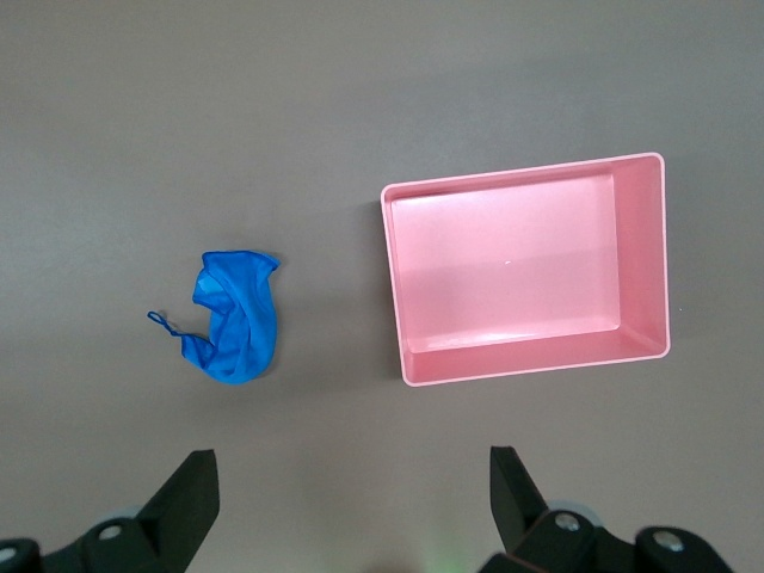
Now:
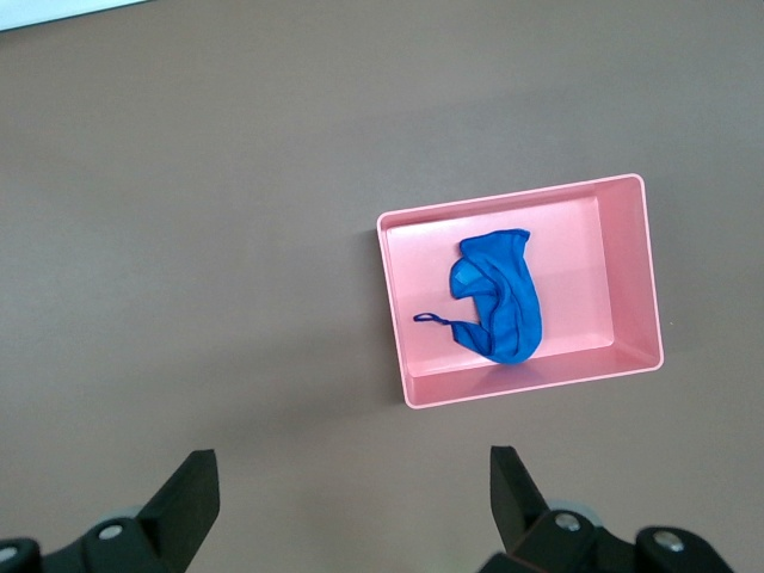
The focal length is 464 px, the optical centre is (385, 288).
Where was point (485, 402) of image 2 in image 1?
[484, 381]
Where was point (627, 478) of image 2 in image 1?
[623, 461]
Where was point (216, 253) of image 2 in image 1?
[216, 220]
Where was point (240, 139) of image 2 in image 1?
[242, 100]
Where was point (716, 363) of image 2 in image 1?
[724, 352]
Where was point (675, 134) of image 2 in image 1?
[702, 110]
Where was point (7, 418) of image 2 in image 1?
[8, 377]
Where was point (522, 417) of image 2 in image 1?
[521, 397]
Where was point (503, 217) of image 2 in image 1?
[513, 193]
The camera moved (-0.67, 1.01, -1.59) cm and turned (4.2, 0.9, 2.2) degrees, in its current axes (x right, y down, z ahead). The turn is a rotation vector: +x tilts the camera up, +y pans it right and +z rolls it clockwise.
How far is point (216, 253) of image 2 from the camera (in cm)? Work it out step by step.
Match in image 1: (216, 220)
Lens distortion: small
With the camera's turn undone = (216, 220) rotated by (-4.2, -0.9, -2.2) degrees = (207, 261)
Parallax in x = 207 − 216 = -9 px, too small to triangulate
Depth ≈ 64.8 cm
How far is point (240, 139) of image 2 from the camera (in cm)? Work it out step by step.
Match in image 1: (242, 100)
Lens distortion: small
With the camera's turn undone = (242, 100) rotated by (-4.2, -0.9, -2.2) degrees = (231, 143)
Parallax in x = 231 − 240 = -9 px, too small to triangulate
Depth ≈ 63.4 cm
